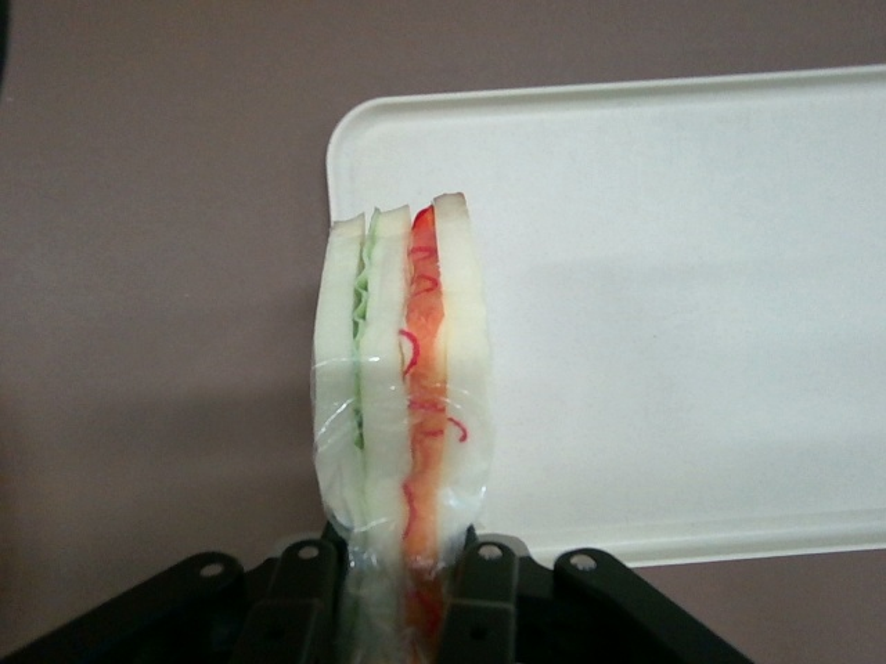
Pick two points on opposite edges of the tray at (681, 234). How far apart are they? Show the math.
True size ≈ 26.7 cm
Edge pixels: (604, 85), (635, 563)
Size in pixels = √((635 - 604)² + (563 - 85)²) = 479 px
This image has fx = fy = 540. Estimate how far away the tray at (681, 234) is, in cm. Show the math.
Depth = focal length × true size / size in pixels = 540 × 26.7 / 479 = 30.1 cm
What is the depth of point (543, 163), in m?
0.30
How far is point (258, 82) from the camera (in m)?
0.29
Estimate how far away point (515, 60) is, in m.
0.29
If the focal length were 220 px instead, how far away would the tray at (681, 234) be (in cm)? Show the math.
Depth = focal length × true size / size in pixels = 220 × 26.7 / 479 = 12.3 cm
